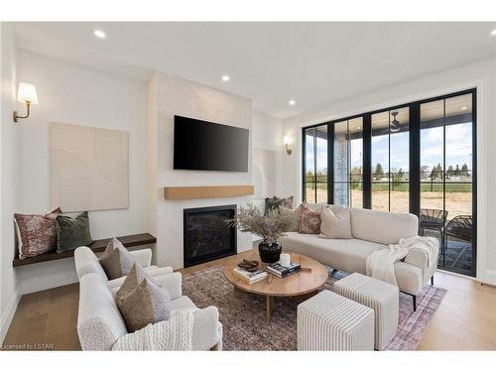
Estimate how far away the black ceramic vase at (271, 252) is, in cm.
229.7
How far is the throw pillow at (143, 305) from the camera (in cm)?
114.4
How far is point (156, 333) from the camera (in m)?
1.058
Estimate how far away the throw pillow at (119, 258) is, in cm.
170.9
